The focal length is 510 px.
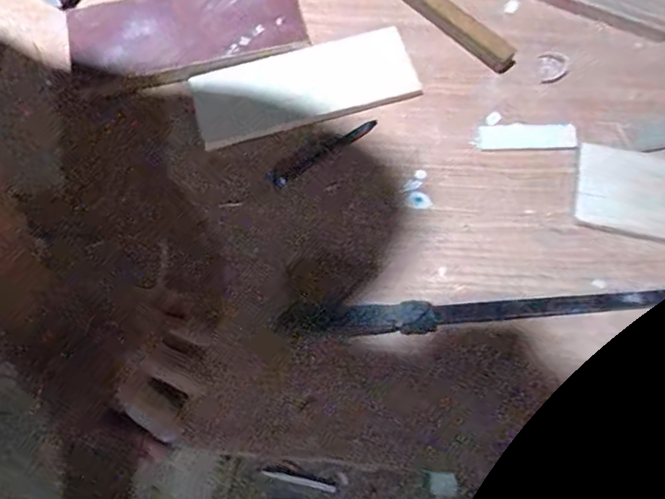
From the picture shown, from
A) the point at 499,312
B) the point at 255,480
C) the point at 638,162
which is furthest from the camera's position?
the point at 255,480

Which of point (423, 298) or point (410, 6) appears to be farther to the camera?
point (410, 6)

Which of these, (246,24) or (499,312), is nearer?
(499,312)

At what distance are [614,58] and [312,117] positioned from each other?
0.270 m

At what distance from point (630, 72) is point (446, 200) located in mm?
207

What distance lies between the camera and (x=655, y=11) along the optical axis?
1.595 ft

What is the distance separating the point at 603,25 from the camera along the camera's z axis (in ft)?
1.587

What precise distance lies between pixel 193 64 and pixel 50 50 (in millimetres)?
141

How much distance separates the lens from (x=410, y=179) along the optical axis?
1.401ft

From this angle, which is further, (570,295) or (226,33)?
(226,33)

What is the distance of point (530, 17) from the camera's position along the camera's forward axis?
0.493 metres

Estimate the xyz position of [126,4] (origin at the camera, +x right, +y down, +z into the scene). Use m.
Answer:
(-0.194, -0.232, 0.469)

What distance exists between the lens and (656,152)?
437mm

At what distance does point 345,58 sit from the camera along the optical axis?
45.7 centimetres

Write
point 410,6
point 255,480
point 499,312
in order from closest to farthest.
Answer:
point 499,312 → point 410,6 → point 255,480

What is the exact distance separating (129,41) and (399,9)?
251 millimetres

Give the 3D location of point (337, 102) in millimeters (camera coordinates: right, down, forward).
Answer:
(4, -128, 446)

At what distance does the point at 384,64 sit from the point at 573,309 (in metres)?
0.253

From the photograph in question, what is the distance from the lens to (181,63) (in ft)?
1.467

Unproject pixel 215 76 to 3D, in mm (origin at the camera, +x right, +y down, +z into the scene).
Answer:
(-103, -152, 445)

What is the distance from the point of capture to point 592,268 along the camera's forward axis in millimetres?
407

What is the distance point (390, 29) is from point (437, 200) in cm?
17.0

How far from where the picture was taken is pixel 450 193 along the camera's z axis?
0.423 m
